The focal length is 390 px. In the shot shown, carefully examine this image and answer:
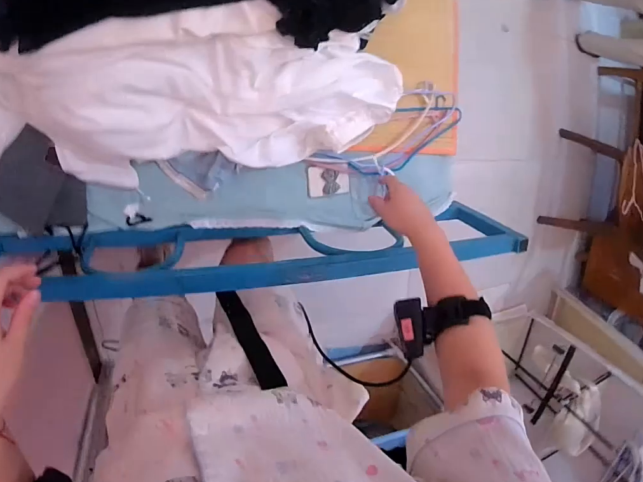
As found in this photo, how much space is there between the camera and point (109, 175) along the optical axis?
2.105 feet

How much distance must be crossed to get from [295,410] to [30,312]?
0.246 metres

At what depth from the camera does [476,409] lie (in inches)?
11.96

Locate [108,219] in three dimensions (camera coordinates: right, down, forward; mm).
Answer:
(-418, -37, 689)

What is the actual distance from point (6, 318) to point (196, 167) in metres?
0.500

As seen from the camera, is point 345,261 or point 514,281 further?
point 514,281

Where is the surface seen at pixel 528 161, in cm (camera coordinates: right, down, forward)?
(104.0, -37.4, 172.8)

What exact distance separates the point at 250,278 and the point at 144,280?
0.167 metres

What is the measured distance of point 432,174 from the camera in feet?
2.818

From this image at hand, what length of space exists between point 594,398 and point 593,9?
1.953 meters

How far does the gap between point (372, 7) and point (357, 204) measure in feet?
1.313

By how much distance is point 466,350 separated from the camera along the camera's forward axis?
1.251 ft

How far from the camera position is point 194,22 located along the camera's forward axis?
491 millimetres

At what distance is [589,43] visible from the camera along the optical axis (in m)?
1.544

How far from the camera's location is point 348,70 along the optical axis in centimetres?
68.1

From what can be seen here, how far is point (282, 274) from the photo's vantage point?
0.626 meters

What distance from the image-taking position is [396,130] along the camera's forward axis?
0.835 m

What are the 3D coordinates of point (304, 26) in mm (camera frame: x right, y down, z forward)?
(-22, -337, 551)

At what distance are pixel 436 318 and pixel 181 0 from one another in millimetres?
546

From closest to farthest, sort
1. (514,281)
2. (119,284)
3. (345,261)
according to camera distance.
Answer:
1. (119,284)
2. (345,261)
3. (514,281)

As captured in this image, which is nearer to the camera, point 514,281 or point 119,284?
point 119,284

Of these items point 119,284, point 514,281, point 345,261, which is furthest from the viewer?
point 514,281
